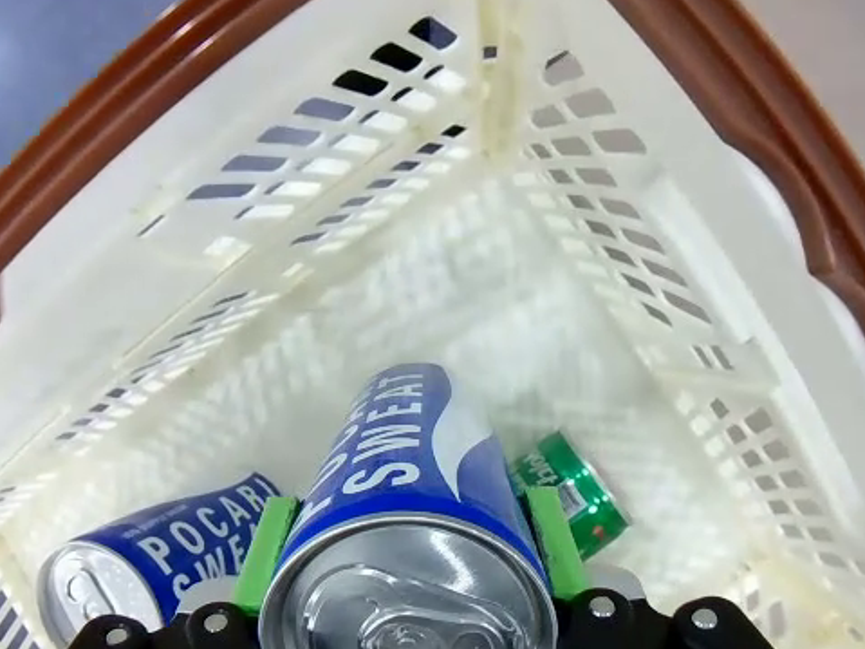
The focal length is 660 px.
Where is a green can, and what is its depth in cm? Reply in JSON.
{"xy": [598, 519], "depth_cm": 23.8}
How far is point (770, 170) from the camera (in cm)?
9.1
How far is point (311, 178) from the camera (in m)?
0.188
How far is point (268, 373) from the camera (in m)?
0.306
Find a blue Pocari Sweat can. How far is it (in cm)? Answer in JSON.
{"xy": [409, 617], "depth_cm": 10.8}
